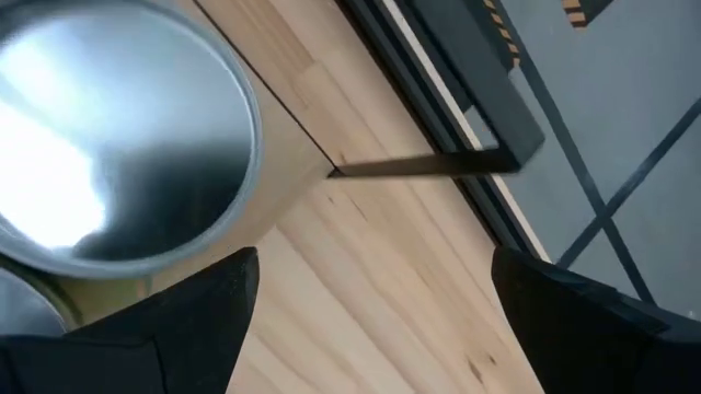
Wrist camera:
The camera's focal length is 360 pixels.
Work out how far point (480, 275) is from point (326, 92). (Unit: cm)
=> 19.5 centimeters
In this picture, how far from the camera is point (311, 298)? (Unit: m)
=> 0.246 meters
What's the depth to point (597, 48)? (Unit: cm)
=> 160.3 centimeters
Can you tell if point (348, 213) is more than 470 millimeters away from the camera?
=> no
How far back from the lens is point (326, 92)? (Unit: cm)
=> 24.6 centimeters
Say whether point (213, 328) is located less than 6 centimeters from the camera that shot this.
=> no
